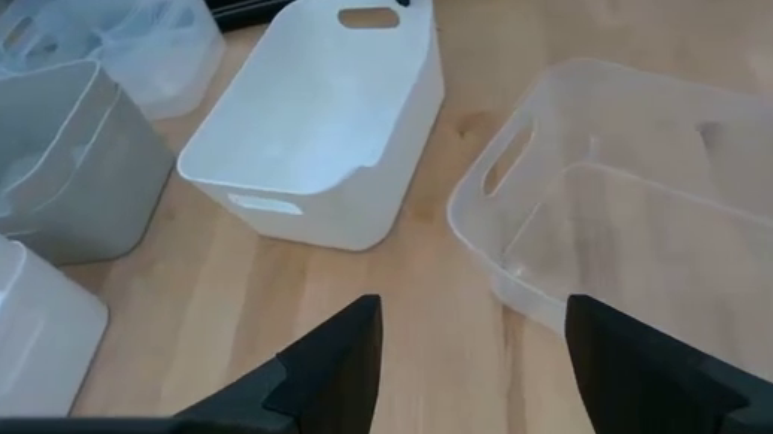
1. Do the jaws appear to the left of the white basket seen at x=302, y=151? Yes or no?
No
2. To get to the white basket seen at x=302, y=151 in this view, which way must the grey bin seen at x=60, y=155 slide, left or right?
Right
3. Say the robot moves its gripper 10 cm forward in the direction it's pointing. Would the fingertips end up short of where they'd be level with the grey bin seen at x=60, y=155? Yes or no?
Yes
